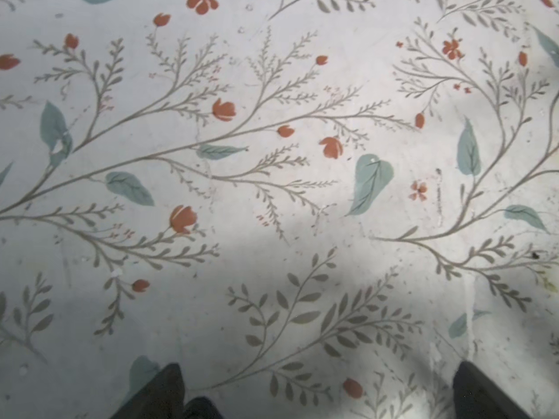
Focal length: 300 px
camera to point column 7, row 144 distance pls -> The depth is 14.5 cm.
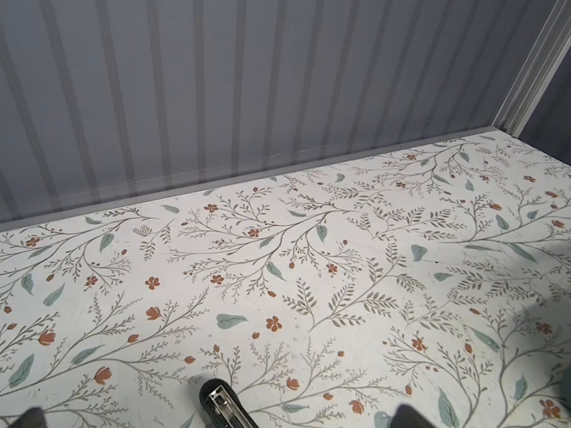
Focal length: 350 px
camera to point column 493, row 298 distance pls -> The depth is 43.5 cm.
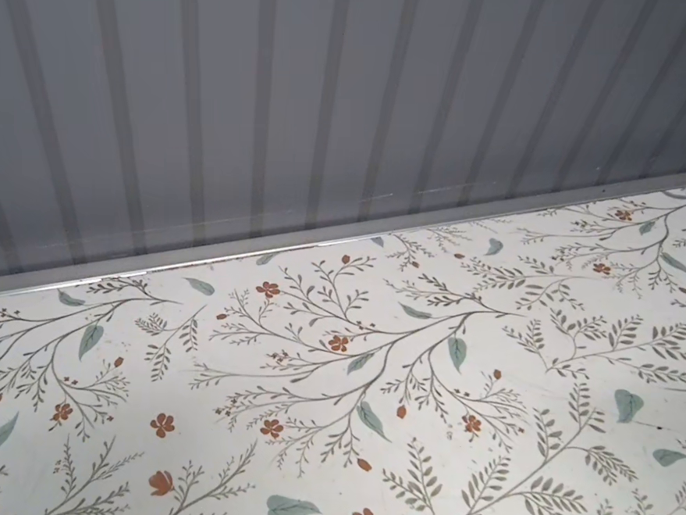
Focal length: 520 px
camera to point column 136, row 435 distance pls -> The depth is 32.2 cm.
